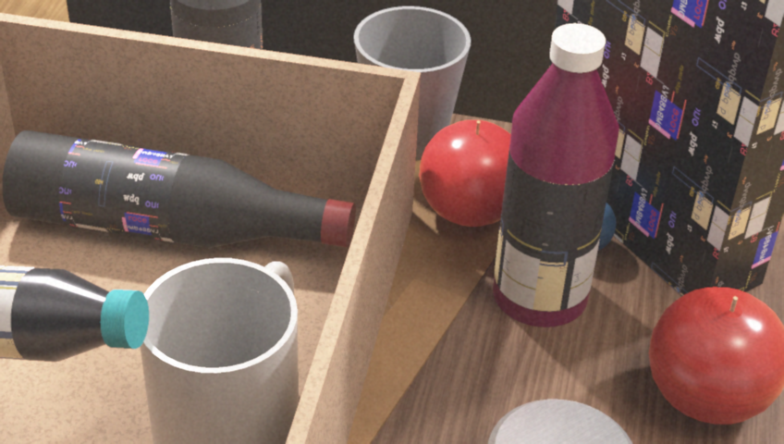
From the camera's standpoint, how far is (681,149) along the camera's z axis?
2.763ft

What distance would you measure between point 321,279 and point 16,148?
0.221m

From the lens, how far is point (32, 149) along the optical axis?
0.888 m

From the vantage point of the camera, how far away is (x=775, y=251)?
0.934 metres

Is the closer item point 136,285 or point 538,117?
point 538,117

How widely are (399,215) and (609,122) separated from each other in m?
0.163

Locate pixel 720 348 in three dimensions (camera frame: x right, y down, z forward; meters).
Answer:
(0.189, 0.072, 0.766)

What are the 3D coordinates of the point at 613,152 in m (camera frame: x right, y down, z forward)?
(0.132, -0.042, 0.795)

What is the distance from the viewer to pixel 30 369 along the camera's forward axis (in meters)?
0.821

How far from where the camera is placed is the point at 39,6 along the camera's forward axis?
282.6 centimetres

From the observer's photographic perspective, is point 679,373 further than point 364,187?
No

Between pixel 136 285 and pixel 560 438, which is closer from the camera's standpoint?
pixel 560 438

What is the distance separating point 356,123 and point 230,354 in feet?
0.633

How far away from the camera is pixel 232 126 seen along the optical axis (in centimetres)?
91.8

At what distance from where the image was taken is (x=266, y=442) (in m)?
0.731

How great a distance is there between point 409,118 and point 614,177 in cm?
16.1

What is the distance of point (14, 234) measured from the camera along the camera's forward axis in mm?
912
